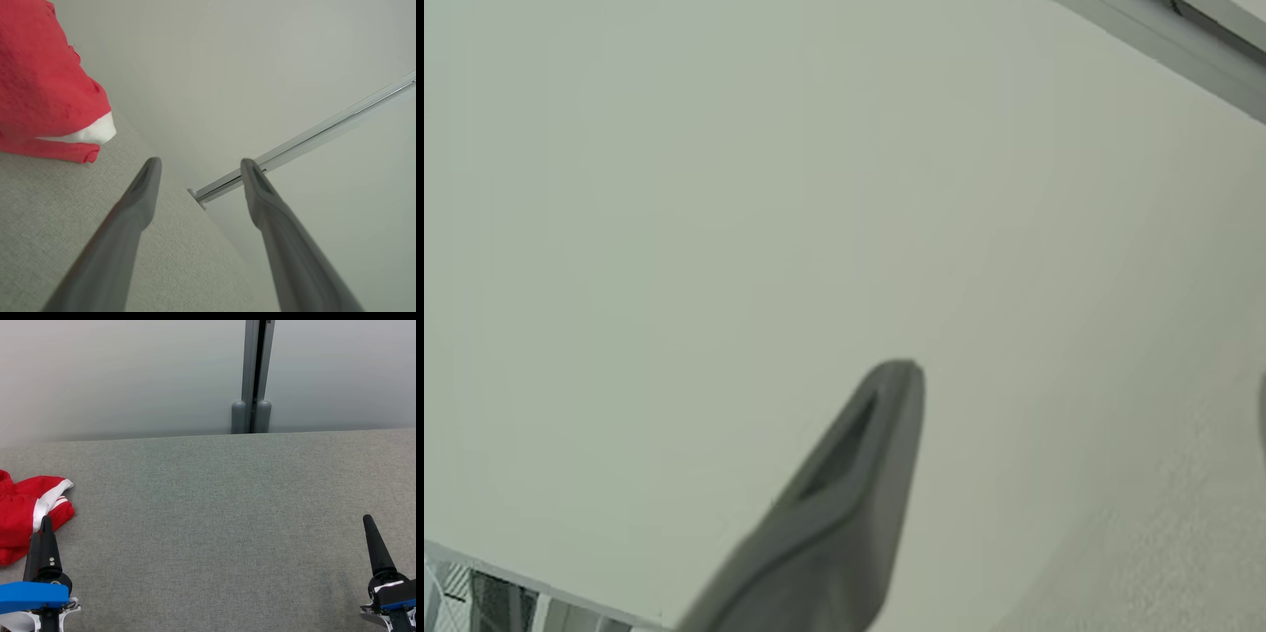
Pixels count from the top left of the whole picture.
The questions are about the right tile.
Find which of the spot at (636, 269) and the spot at (605, 57) lies farther from the camera.

The spot at (636, 269)

Give the 3D distance separating the spot at (718, 358) and the spot at (558, 521). Don't use digits.

Three hundred seventy-nine millimetres

Depth to the spot at (1147, 96), please. Don't use digits.

Six hundred twenty-nine millimetres

Tell me which of the spot at (718, 358) and the spot at (558, 521) is more distant from the lens.

The spot at (558, 521)

Tell me: the spot at (968, 365) or the spot at (1181, 605), which is nearer the camera?

The spot at (1181, 605)

Roughly how far is the spot at (636, 269) from the spot at (1147, 96) in the actual scene? Don't use digits.

Five hundred two millimetres

Quick check: how far is the spot at (968, 365) from the spot at (605, 57)? Don't use digits.

Three hundred ninety-nine millimetres

